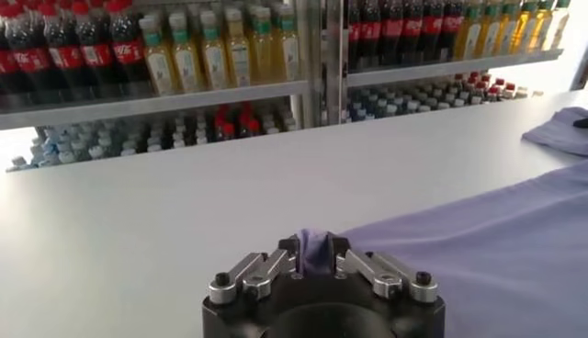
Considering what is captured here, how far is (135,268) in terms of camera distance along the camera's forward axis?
0.908 feet

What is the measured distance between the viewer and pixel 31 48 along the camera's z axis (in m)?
0.608
